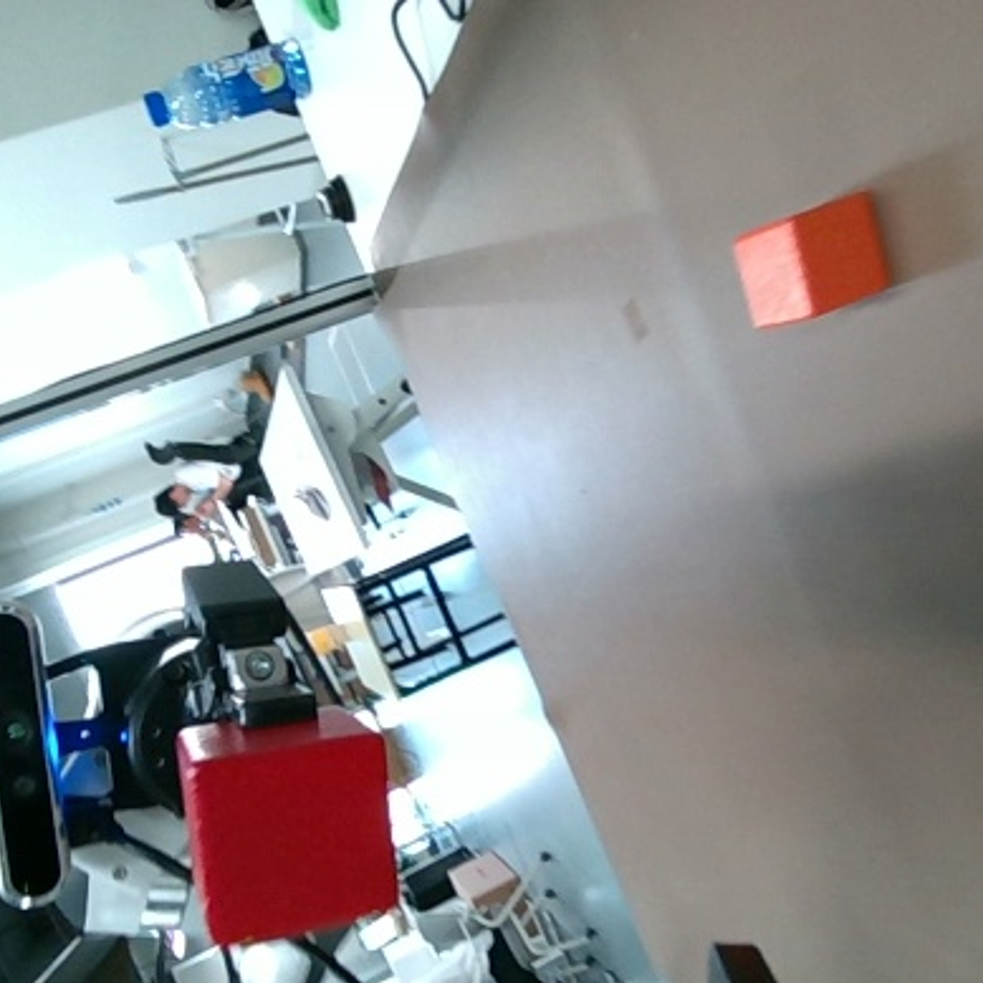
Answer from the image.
Input: Would the red block at pixel (809, 264) go between two walls 2 centimeters apart?
Output: No.
Input: Where along the depth axis is the red block at pixel (809, 264), counting from the camera in cm? Round it.
Output: 48
Input: How long does the red block at pixel (809, 264) measure from end to end in cm? Round it.
Output: 7
